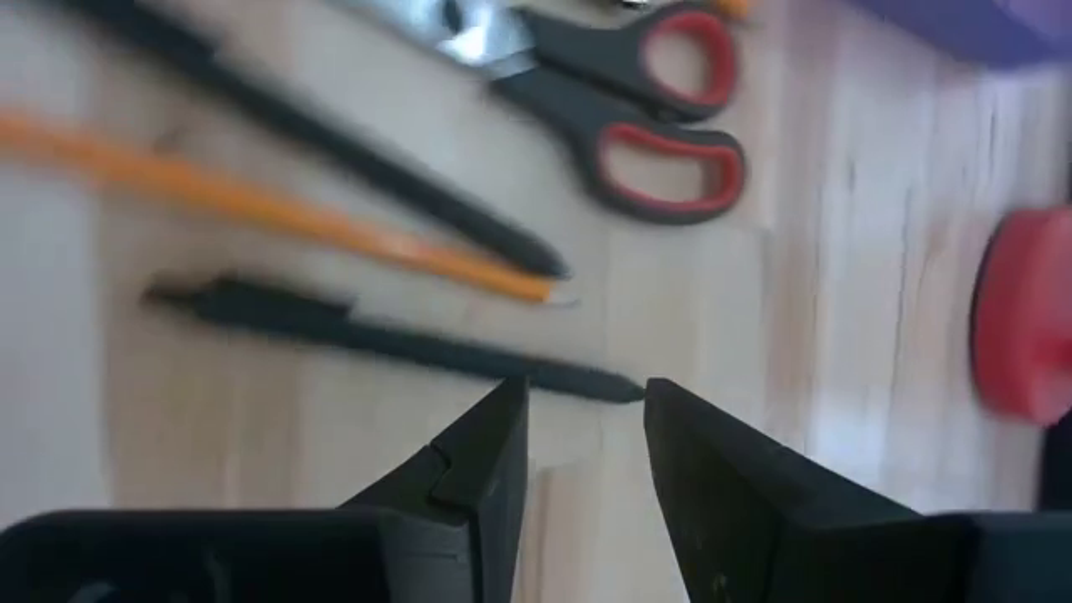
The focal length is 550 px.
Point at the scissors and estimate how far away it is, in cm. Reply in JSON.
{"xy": [556, 64], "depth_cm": 15.5}
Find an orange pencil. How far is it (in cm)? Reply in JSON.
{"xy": [136, 170], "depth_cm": 10.9}
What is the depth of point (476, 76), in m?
0.15
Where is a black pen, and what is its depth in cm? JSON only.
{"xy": [237, 302], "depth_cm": 11.8}
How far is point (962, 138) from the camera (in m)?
0.31
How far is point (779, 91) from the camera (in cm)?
22.0
